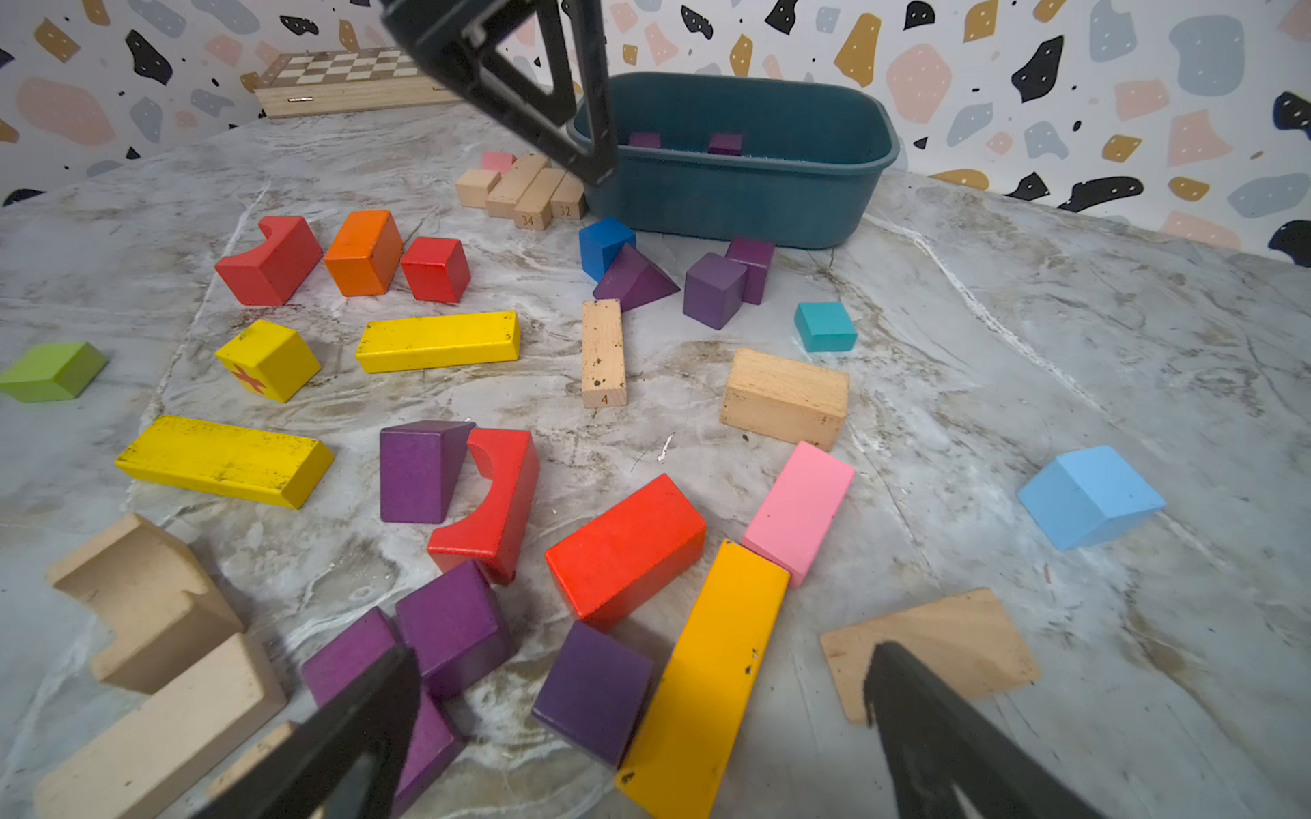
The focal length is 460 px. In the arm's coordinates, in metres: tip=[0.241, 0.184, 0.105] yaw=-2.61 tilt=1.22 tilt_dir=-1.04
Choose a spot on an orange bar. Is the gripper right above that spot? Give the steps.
Orange bar: pixel (709, 673)
Going straight down, the gripper lands at: (651, 744)
Offset right in the picture ≈ 0.021 m
Offset up in the picture ≈ 0.020 m
Picture right, in the arm's axes = (cos(yaw), sin(yaw)) = (cos(-2.61), sin(-2.61)) = (-0.862, -0.507)
Picture up, in the arm's axes = (-sin(yaw), cos(yaw)) = (0.507, -0.862)
Move = offset right * picture right + offset up * picture up = 0.021 * (-0.862, -0.507) + 0.020 * (0.507, -0.862) = (-0.008, -0.028) m
New position = tip + move = (0.241, 0.184) + (-0.008, -0.028) = (0.233, 0.156) m
Length of the move = sqrt((-0.008)^2 + (-0.028)^2) = 0.029 m
Lined up (within 0.02 m)? 0.029 >= 0.02, so no
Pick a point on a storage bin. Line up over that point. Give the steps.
Storage bin: pixel (739, 192)
Going straight down, the gripper lands at: (651, 744)
Offset right in the picture ≈ 0.061 m
Offset up in the picture ≈ 0.287 m
Picture right, in the arm's axes = (cos(yaw), sin(yaw)) = (cos(-2.61), sin(-2.61)) = (-0.862, -0.507)
Picture up, in the arm's axes = (-sin(yaw), cos(yaw)) = (0.507, -0.862)
Move = offset right * picture right + offset up * picture up = 0.061 * (-0.862, -0.507) + 0.287 * (0.507, -0.862) = (0.093, -0.278) m
New position = tip + move = (0.241, 0.184) + (0.093, -0.278) = (0.334, -0.094) m
Length of the move = sqrt(0.093^2 + (-0.278)^2) = 0.293 m
Already lined up (within 0.02 m)? 0.293 >= 0.02, so no
